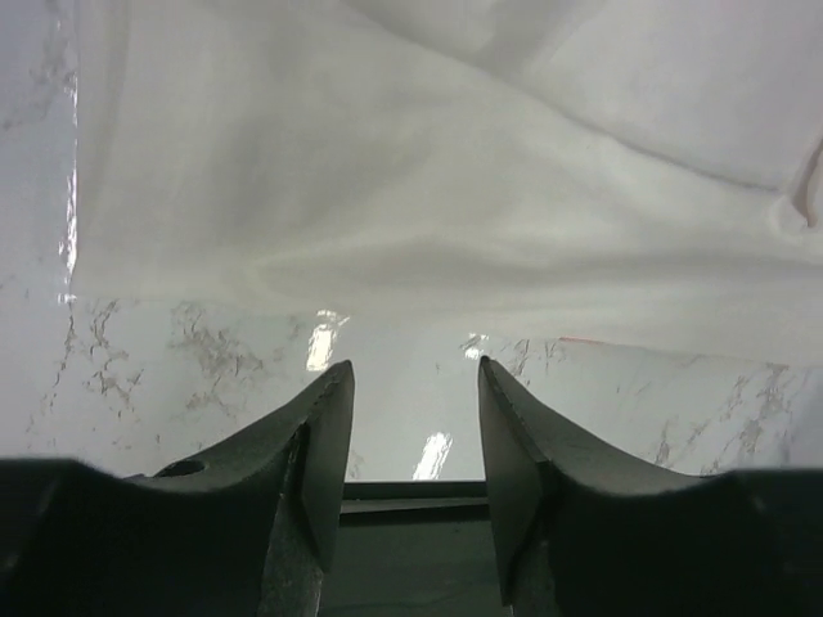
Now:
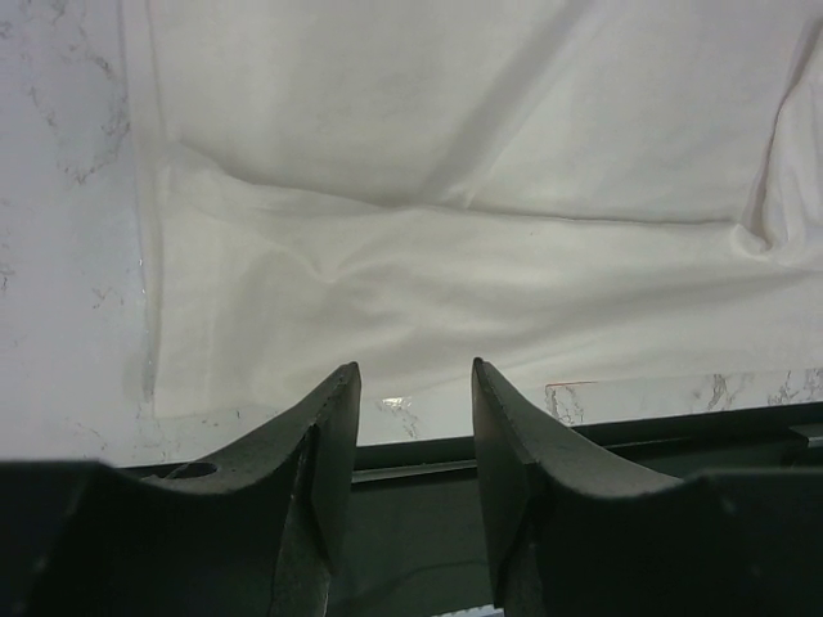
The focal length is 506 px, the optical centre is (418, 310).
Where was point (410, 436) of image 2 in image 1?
[352, 477]
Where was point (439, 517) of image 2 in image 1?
[365, 558]
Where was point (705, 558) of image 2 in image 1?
on the gripper
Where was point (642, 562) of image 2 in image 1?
on the gripper
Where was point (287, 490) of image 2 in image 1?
on the gripper
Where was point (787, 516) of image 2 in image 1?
on the gripper
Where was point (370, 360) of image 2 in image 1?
hidden
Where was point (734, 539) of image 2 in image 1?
on the gripper
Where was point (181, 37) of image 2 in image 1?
out of view
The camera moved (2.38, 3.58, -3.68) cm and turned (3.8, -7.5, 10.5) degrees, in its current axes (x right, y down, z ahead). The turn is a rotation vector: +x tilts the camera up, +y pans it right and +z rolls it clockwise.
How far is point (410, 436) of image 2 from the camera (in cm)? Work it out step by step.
Match in image 1: (352, 477)
Lens distortion: small
With the camera's turn undone = (352, 477) rotated by (-3.8, 7.5, -10.5) degrees = (453, 518)
Parallax in y = 518 - 436 = 82 px
Pixels from centre = 518 - 310 = 208 px
Depth = (focal length * move down - pixels from centre * move ahead) / parallax = (506 * 3.58 - 208 * (-3.68)) / 82 = (1811.48 - (-765.44)) / 82 = 2576.92 / 82 = 31.4 cm
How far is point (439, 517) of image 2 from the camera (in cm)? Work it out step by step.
Match in image 1: (365, 558)
Lens distortion: small
With the camera's turn undone = (365, 558) rotated by (-3.8, 7.5, -10.5) degrees = (481, 601)
Parallax in y = 601 - 517 = 84 px
Pixels from centre = 601 - 310 = 291 px
Depth = (focal length * move down - pixels from centre * move ahead) / parallax = (506 * 3.58 - 291 * (-3.68)) / 84 = (1811.48 - (-1070.88)) / 84 = 2882.36 / 84 = 34.3 cm
